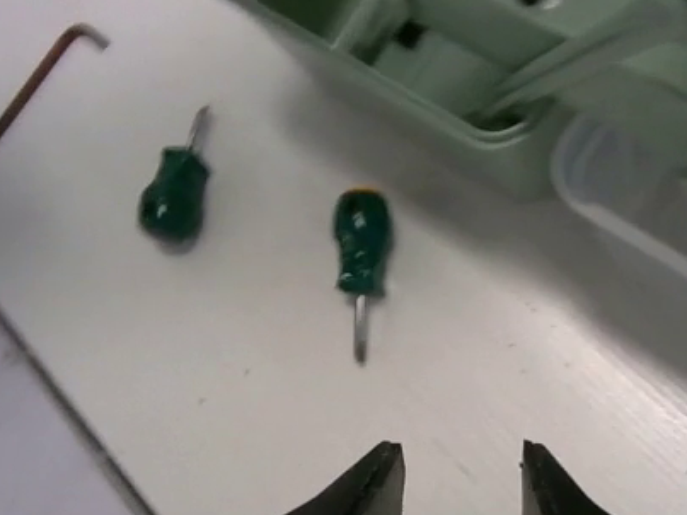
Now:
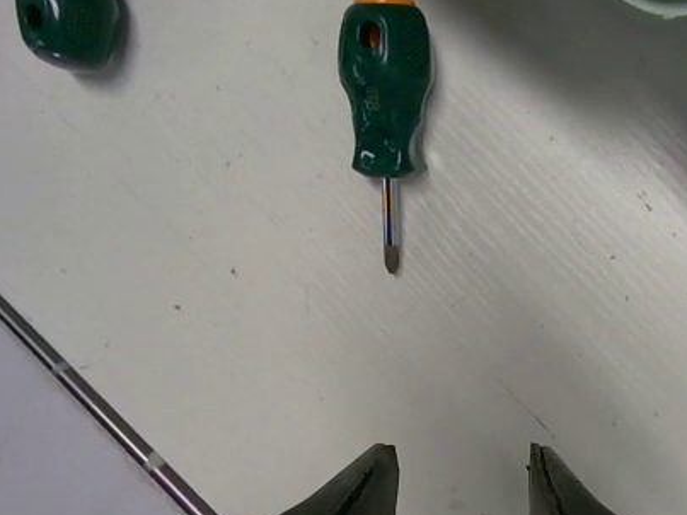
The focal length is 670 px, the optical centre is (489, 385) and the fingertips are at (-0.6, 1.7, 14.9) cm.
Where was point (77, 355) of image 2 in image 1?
[118, 442]
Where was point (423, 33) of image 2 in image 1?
[385, 209]
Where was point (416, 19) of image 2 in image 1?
[381, 200]
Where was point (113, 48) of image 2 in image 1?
[191, 231]
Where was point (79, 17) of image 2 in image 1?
[174, 212]
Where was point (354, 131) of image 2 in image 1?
[339, 267]
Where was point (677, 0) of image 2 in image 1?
[498, 140]
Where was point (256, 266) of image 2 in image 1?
[264, 367]
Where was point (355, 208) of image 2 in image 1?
[338, 324]
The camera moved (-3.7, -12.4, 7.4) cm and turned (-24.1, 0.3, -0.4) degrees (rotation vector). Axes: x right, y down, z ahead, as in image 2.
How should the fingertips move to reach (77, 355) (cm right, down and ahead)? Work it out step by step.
In image 1: (118, 442)
Lens distortion: small
Without the rotation = (118, 442) rotated by (24.1, -0.3, 0.4) degrees = (93, 148)
Shift in y = 148 - 355 = -207 px
Pixels from centre = 148 - 385 = -237 px
Depth = (focal length * move down - pixels from centre * move ahead) / shift = (670 * (-12.4) - (-237) * 7.4) / (-207) = (-8308 - (-1753.8)) / (-207) = -6554.2 / (-207) = 31.7 cm
Right of the camera ≈ -19.7 cm
Down from the camera ≈ -1.4 cm
Offset = (right, down, depth) - fingertips = (-19.7, -1.4, 31.7) - (-0.6, 1.7, 14.9) = (-19.1, -3.1, 16.8) cm
Would the fingertips close on that exact spot? no
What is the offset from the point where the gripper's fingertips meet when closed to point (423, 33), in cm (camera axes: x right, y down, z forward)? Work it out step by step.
In image 1: (385, 209)
Lens distortion: small
Without the rotation = (385, 209) rotated by (24.1, -0.3, 0.4) degrees = (358, -155)
Shift in y = -155 - 33 = -188 px
Pixels from centre = -155 - 385 = -540 px
Depth = (focal length * move down - pixels from centre * move ahead) / shift = (670 * (-12.4) - (-540) * 7.4) / (-188) = (-8308 - (-3996)) / (-188) = -4312 / (-188) = 22.9 cm
Right of the camera ≈ -2.3 cm
Down from the camera ≈ -12.2 cm
Offset = (right, down, depth) - fingertips = (-2.3, -12.2, 22.9) - (-0.6, 1.7, 14.9) = (-1.7, -13.9, 8.0) cm
Would the fingertips close on that exact spot? no
